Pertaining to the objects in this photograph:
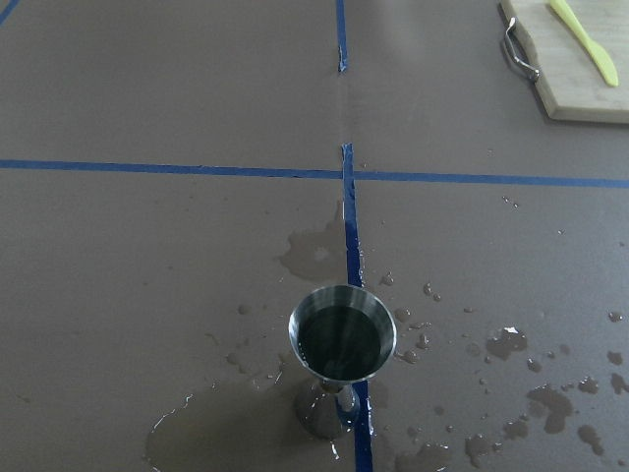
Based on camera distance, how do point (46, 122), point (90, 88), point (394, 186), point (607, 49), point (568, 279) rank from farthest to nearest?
point (607, 49), point (90, 88), point (46, 122), point (394, 186), point (568, 279)

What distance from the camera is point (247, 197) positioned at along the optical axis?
39.5cm

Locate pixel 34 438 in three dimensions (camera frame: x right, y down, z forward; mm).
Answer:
(-171, 122, 278)

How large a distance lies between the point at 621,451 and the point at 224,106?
1.405ft

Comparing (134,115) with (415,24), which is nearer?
(134,115)

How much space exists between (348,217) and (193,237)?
0.423 feet

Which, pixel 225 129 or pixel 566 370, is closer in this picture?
pixel 566 370

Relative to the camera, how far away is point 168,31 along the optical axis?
0.533 meters

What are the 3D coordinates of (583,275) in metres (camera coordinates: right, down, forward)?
(0.212, 0.029, 0.361)

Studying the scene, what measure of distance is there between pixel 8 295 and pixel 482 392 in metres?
0.342

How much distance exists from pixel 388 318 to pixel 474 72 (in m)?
0.399

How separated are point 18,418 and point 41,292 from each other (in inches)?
3.56

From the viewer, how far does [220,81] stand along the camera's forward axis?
19.08 inches

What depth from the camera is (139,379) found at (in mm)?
301

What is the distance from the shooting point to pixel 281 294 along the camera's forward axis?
0.341m

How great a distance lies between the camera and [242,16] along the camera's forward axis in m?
0.558

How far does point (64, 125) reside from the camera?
0.437m

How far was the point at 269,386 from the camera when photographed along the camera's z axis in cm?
30.1

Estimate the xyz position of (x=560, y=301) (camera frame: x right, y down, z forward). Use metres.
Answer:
(0.187, 0.048, 0.347)

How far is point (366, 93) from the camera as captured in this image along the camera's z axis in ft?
1.583

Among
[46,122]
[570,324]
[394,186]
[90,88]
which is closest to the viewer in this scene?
[570,324]

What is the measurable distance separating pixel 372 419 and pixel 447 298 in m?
0.108

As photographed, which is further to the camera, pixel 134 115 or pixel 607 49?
pixel 607 49
